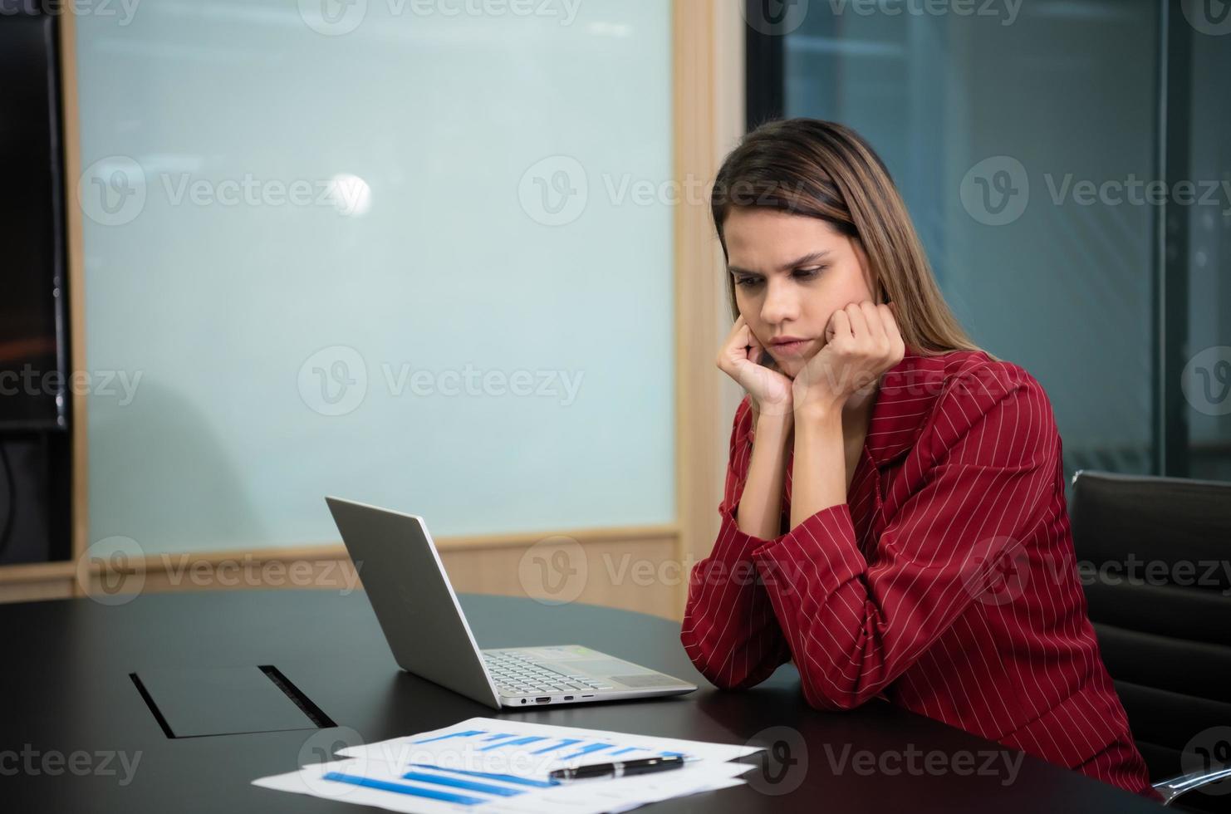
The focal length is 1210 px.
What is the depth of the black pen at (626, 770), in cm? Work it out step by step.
Edge pixels: (549, 778), (686, 761)
Real span across the line of sight ≈ 12.4 cm
Apparent span = √((686 − 549)² + (778 − 761)²) = 138 px
Distance from the camera = focal length × real span / apparent span = 1210 × 12.4 / 138 = 108.7 cm
